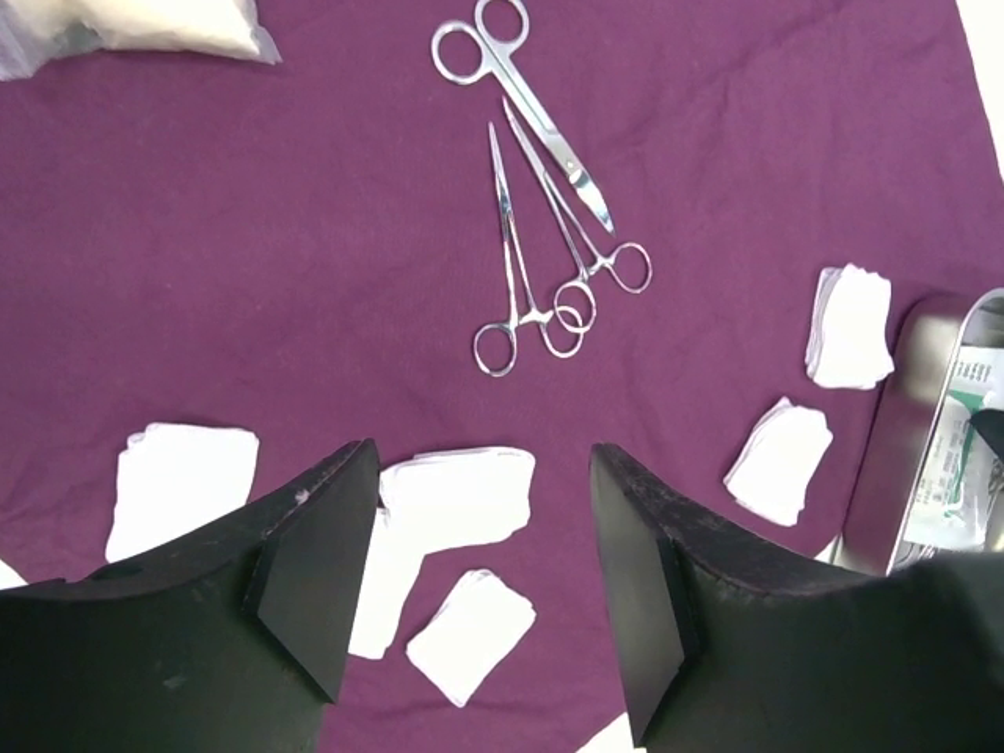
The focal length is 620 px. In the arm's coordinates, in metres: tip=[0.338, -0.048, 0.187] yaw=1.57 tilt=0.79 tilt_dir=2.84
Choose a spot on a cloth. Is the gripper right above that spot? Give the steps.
Cloth: pixel (482, 618)
Going straight down, the gripper lands at: (397, 370)
Offset right in the image: about 0.044 m
Offset up in the image: about -0.146 m
Image right, in the arm's axes = (cos(yaw), sin(yaw)) = (cos(1.57), sin(1.57)) = (0.001, 1.000)
Image up, in the arm's axes = (-sin(yaw), cos(yaw)) = (-1.000, 0.001)
Move = offset right * image right + offset up * image up = 0.044 * (0.001, 1.000) + (-0.146) * (-1.000, 0.001) = (0.146, 0.044) m
New position = tip + move = (0.338, -0.048) + (0.146, 0.044) = (0.484, -0.004) m
Distance to move = sqrt(0.146^2 + 0.044^2) = 0.152 m
Lined up (within 0.02 m)? 0.152 >= 0.02, so no
